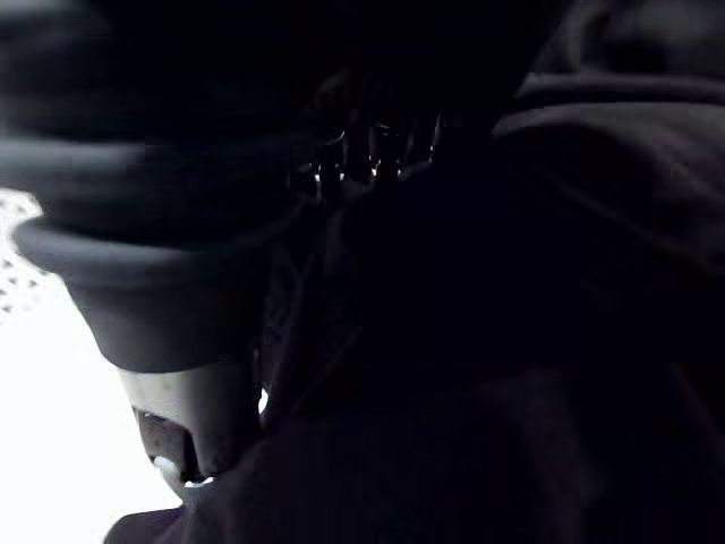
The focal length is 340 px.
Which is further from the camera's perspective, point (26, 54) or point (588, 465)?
point (588, 465)

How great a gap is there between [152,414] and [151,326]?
2.0 cm

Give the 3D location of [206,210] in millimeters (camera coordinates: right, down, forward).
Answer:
(-20, -10, 47)

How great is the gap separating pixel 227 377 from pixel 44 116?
4.5cm

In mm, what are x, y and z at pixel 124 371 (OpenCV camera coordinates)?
(-40, 15, 59)

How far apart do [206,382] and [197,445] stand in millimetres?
15

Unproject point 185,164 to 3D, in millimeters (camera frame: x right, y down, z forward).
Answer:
(-21, -15, 42)

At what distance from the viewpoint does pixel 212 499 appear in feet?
0.209

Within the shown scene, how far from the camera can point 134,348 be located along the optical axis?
0.056 meters

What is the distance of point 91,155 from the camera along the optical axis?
0.040 m

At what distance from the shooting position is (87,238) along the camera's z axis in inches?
1.80

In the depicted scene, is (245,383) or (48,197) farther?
(245,383)

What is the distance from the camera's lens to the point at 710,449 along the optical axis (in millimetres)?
64

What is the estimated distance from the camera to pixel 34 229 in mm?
47

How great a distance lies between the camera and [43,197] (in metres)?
0.043

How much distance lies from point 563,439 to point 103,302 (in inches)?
3.40

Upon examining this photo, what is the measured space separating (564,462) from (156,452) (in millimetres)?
79

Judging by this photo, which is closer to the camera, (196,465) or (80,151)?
(80,151)

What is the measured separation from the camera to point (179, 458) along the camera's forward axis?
66 millimetres

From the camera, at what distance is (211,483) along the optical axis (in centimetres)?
6.8
